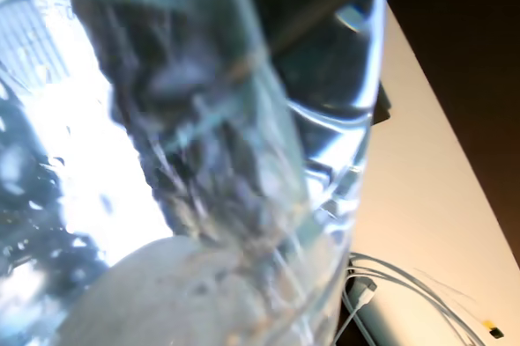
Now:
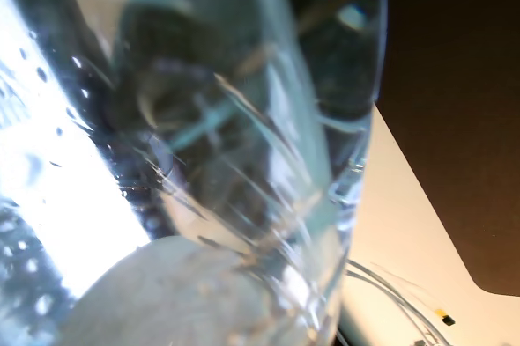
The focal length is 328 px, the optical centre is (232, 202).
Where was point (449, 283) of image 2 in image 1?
[502, 294]
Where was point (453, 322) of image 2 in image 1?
[501, 335]
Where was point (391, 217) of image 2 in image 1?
[443, 222]
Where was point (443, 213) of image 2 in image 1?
[504, 220]
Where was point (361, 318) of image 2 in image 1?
[397, 325]
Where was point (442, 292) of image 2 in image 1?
[492, 303]
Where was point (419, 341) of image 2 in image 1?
out of view
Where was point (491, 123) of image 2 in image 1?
out of view
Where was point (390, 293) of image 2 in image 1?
[433, 301]
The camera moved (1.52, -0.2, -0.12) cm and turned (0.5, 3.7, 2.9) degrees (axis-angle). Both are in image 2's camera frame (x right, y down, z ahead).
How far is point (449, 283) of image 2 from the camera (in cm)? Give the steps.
Match in image 1: (502, 294)
Lens distortion: too large to triangulate
Depth: about 22.8 cm
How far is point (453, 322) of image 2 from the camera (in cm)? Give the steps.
Match in image 1: (501, 335)
Lens distortion: too large to triangulate
Depth: about 24.4 cm
